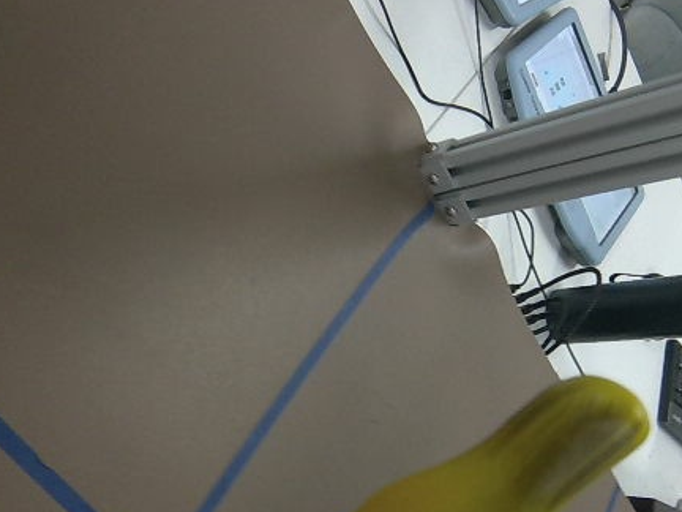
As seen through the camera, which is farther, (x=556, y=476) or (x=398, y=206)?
(x=398, y=206)

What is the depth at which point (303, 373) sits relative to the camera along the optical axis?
0.50 meters

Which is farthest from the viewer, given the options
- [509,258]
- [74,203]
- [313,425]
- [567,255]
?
[567,255]

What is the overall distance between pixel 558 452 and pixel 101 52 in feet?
1.15

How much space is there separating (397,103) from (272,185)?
0.515 ft

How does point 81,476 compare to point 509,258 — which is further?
point 509,258

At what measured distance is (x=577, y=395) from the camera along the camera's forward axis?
186mm

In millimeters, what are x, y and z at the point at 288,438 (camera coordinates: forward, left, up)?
(480, 35, -121)

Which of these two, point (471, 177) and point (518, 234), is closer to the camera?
point (471, 177)

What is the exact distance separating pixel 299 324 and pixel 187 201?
0.12 m

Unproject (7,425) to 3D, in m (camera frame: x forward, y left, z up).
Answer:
(0.358, 0.166, -0.084)

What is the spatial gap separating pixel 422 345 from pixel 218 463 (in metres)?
0.21

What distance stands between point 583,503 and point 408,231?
1.176ft

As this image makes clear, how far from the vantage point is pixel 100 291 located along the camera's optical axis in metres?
0.40

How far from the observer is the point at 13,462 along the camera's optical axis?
358mm

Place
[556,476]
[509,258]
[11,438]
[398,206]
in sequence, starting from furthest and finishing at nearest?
[509,258] → [398,206] → [11,438] → [556,476]

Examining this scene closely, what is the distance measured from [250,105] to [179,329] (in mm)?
161

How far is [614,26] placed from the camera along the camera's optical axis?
1.18 meters

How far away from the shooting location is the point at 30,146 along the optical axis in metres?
0.39

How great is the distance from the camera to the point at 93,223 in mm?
406

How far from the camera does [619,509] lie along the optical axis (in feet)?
2.56

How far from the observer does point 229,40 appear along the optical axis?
490 millimetres

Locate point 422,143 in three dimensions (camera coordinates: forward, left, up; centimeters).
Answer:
(61.7, -6.7, 9.3)
